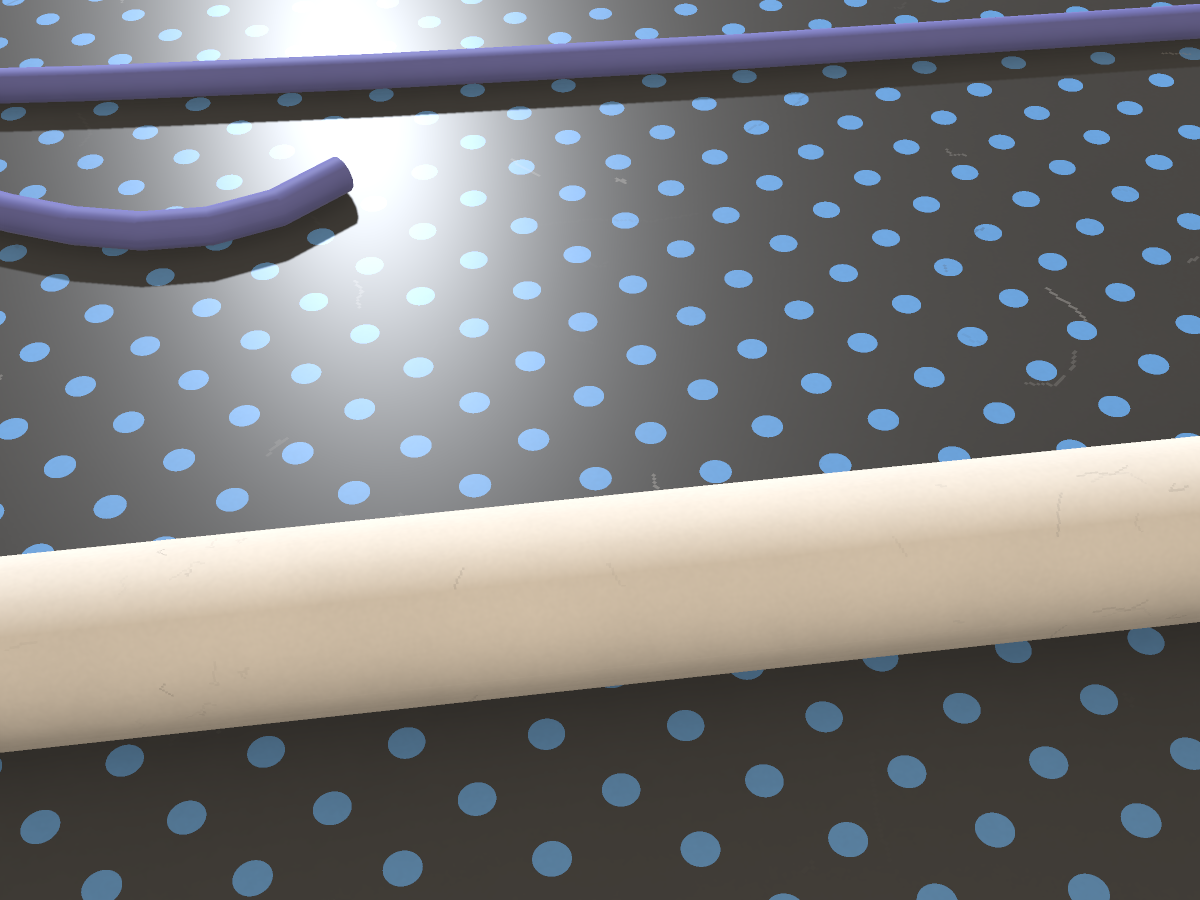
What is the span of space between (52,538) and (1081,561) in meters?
0.145

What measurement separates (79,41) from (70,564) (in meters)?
0.175

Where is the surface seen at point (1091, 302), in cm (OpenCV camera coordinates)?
(8.3, -2.5, 26.3)

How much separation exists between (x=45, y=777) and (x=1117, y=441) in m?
0.162

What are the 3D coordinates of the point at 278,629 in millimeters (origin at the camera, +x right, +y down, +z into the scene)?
(-39, 22, 189)

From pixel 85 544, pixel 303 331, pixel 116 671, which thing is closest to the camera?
pixel 116 671

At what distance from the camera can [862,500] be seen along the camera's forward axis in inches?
7.78

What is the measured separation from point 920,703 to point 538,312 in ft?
0.317

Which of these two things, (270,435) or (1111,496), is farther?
(270,435)

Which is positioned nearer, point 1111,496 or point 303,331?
point 1111,496

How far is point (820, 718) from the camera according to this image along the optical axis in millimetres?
205

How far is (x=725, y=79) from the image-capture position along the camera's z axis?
0.314 metres

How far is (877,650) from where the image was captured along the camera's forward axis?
20.0 centimetres

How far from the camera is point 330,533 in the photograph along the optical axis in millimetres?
197

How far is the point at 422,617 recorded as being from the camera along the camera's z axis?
19.0 cm

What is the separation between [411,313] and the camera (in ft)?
0.868

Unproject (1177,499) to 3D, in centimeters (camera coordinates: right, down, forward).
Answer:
(7.3, 0.6, 19.8)

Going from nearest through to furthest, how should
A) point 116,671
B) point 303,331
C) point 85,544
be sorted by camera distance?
point 116,671 → point 85,544 → point 303,331

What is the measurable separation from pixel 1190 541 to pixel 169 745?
0.134 meters

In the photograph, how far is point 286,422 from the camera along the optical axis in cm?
24.6

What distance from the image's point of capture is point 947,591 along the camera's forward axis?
7.67 inches

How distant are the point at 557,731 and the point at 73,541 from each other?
0.261 feet
